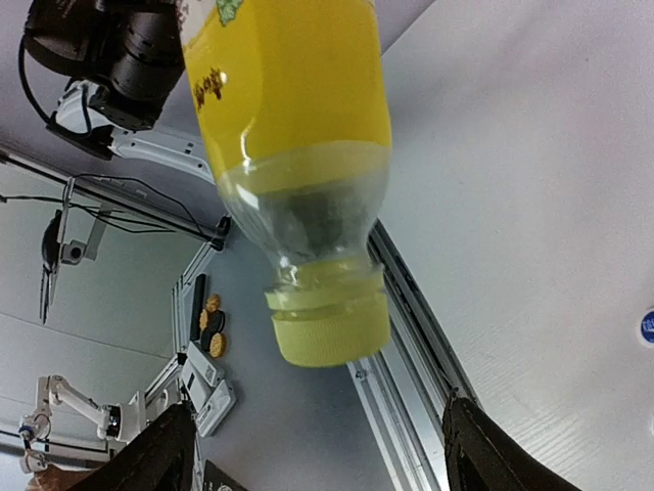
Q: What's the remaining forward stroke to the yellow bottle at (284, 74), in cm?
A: About 1.1 cm.
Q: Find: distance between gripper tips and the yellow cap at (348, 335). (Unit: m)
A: About 0.037 m.
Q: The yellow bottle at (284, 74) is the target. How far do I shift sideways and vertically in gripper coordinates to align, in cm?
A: 0.6 cm to the left, 9.0 cm up.
